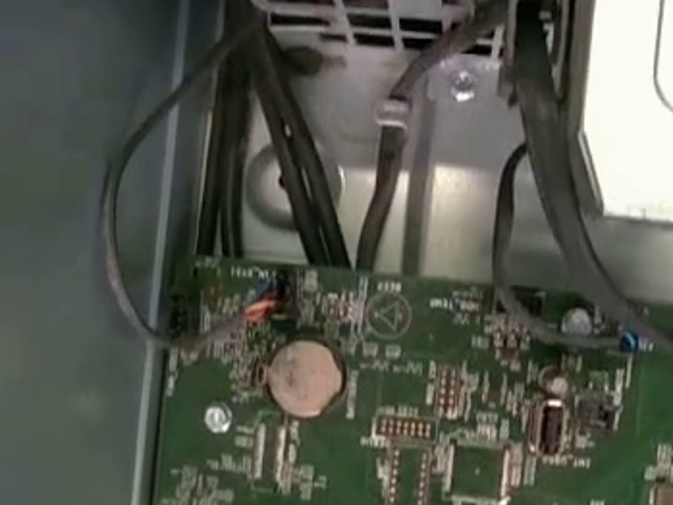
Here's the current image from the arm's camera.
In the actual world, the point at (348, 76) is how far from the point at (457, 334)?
approx. 8.4 centimetres
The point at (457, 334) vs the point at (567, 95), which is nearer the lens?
the point at (567, 95)
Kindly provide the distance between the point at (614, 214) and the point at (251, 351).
approx. 11.6 centimetres
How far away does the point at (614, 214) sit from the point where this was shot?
approx. 12.3 centimetres
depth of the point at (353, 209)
approx. 22.7 centimetres
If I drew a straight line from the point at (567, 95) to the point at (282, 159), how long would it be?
approx. 10.5 centimetres
